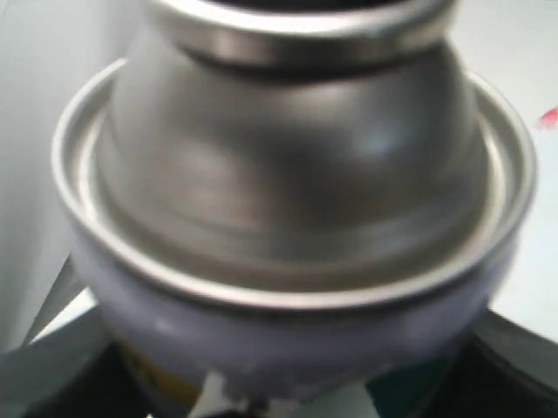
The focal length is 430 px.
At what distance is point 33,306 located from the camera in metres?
0.759

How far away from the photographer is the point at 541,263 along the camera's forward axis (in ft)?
1.020

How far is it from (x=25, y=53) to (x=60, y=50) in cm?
4.4

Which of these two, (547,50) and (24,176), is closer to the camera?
(547,50)

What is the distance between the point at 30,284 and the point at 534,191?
753 mm

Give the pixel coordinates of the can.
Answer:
(288, 219)

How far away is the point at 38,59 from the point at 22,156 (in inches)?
5.65

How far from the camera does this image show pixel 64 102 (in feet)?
2.111

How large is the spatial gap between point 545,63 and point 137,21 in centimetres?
54.9

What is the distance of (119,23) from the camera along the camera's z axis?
0.649 meters

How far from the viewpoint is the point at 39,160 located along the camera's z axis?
2.154 feet

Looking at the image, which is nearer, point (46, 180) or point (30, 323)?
point (46, 180)

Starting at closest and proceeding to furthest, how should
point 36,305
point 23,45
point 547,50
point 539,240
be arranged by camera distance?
point 539,240 < point 547,50 < point 23,45 < point 36,305

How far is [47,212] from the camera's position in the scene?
0.699m

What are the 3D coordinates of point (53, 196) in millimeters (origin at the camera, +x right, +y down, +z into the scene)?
(-358, 11, 693)

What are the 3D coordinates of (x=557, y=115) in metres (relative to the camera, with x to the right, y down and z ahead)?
(0.242, -0.064, 0.374)

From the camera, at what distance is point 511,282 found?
312 millimetres

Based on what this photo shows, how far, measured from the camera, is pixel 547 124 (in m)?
0.373
